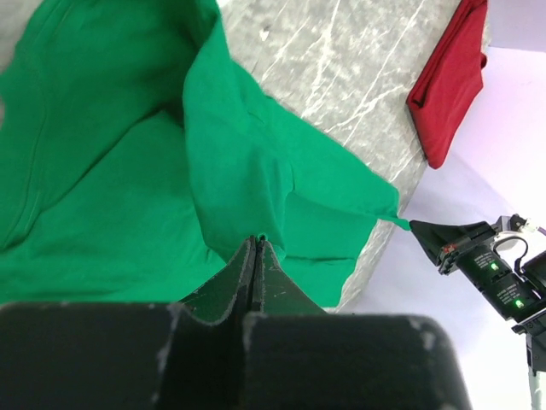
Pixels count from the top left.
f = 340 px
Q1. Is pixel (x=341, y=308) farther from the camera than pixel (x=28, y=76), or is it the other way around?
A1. Pixel (x=341, y=308).

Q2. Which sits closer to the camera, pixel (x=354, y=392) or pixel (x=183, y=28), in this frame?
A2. Pixel (x=354, y=392).

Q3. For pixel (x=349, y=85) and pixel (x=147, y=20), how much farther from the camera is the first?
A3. 20 cm.

